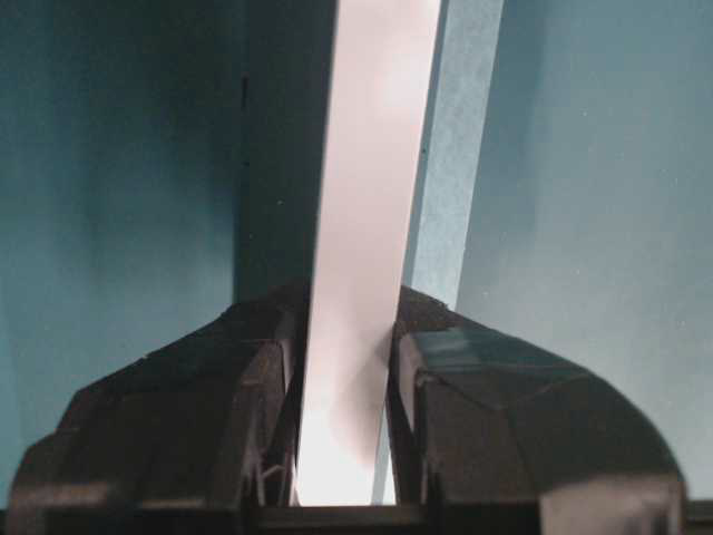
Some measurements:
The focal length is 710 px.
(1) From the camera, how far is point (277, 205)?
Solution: approx. 16.8 cm
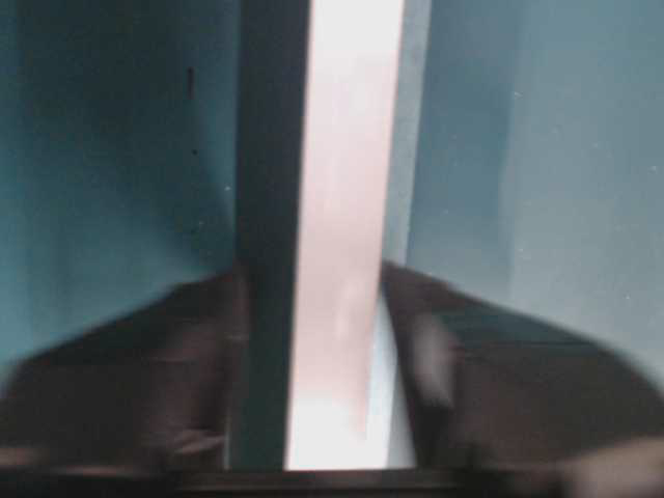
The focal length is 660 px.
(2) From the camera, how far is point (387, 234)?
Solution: approx. 16.8 cm
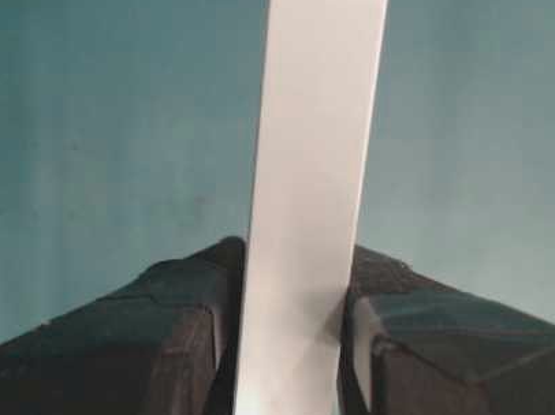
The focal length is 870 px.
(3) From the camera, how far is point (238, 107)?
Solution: approx. 45.5 cm
